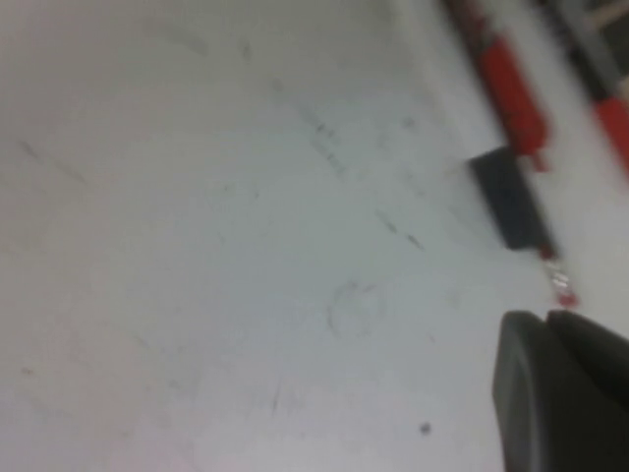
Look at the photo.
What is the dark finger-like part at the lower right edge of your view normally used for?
It is normally used for gripping and holding objects.

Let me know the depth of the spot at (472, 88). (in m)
0.232

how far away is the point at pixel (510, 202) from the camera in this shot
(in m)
0.225

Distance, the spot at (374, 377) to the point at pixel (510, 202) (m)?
0.084

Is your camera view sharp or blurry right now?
The view is blurry, with most of the scene out of focus.

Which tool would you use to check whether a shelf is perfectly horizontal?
A spirit level

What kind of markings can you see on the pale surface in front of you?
Scattered dark smudges and scuffs

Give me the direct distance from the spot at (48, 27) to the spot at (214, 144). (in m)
0.073

